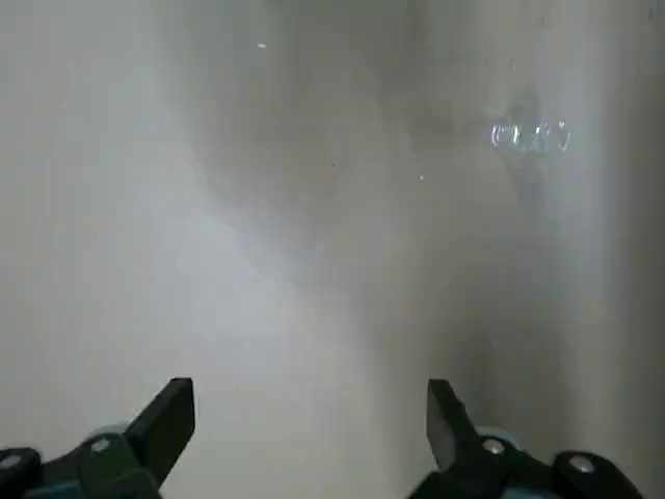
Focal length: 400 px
Depth of the sample vial @ (530, 136) from the viewer, in metres?
Answer:
Approx. 0.375 metres.
How far does the sample vial @ (530, 136) sit to either side of the jaws, in metres?
Answer:
0.188 metres to the right.
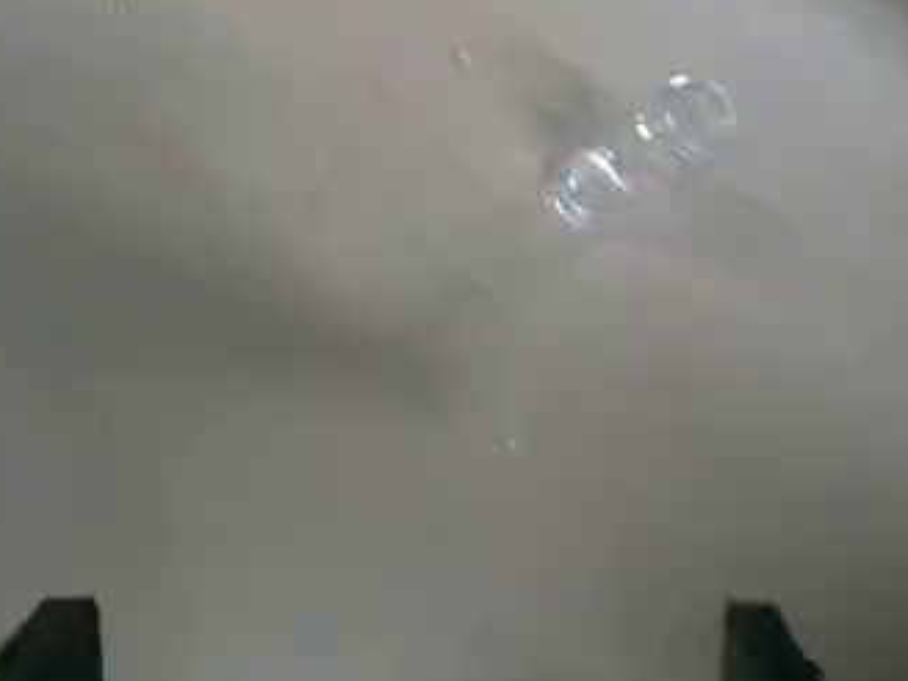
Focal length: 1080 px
Depth of the vial @ (638, 148) from the viewer, in metres?
Answer:
Approx. 0.354 metres.
How far does the vial @ (638, 148) sit to either side of the jaws, in metres?
Answer:
0.058 metres to the right.
